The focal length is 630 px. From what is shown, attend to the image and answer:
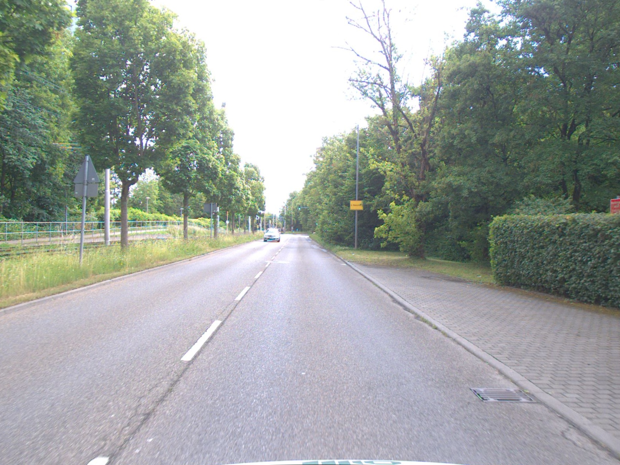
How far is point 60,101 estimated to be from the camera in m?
45.0

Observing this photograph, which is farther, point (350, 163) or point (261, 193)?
point (261, 193)

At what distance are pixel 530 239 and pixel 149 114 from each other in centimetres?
1306

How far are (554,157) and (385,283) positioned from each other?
790cm

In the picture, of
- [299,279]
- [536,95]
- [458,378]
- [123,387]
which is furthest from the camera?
[536,95]

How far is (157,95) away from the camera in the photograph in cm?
2157

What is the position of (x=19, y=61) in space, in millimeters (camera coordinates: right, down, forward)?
(-5082, -2851, 11014)

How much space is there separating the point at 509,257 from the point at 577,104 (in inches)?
297

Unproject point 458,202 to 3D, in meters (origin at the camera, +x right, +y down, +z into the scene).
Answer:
(5.81, -1.14, 24.47)

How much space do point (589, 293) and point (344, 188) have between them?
3056 cm

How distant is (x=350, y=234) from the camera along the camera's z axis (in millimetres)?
43323

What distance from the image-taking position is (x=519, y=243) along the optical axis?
52.8 feet

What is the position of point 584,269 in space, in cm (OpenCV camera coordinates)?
(583, 74, 1322)

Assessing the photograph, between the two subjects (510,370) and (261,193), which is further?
(261,193)

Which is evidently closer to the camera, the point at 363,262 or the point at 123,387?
the point at 123,387

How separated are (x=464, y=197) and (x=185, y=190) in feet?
56.6

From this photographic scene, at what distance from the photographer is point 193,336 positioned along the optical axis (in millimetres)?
8949

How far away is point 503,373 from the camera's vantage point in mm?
6846

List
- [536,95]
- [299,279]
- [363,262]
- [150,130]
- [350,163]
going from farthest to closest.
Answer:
1. [350,163]
2. [363,262]
3. [150,130]
4. [536,95]
5. [299,279]

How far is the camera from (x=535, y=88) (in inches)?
858

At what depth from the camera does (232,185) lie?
48.2 meters

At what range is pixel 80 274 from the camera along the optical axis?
15.8 m

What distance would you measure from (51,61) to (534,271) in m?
11.7
